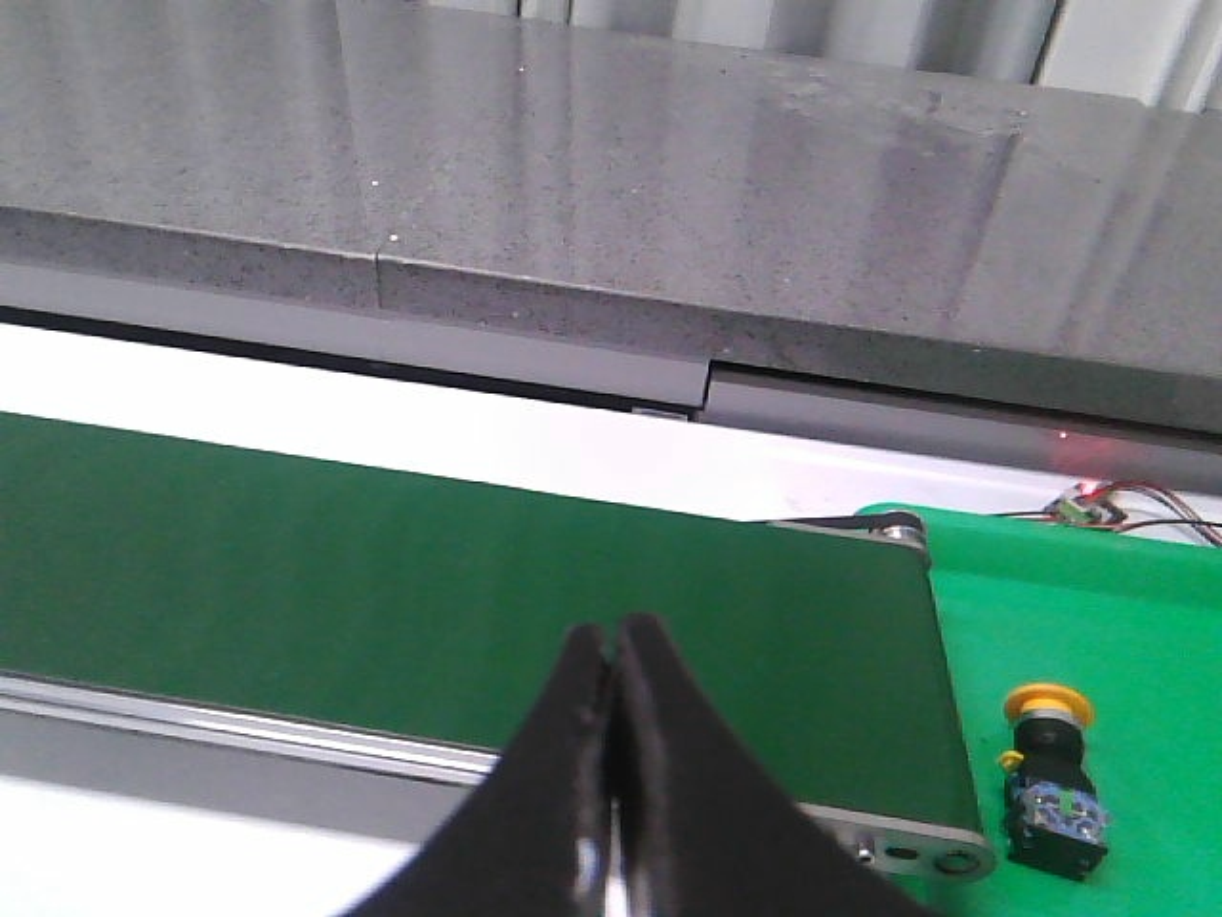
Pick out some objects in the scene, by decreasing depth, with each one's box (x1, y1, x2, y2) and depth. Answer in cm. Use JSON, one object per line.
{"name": "dark green board", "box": [916, 508, 1222, 917], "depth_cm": 52.0}
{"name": "dark green board", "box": [0, 415, 978, 829], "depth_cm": 40.0}

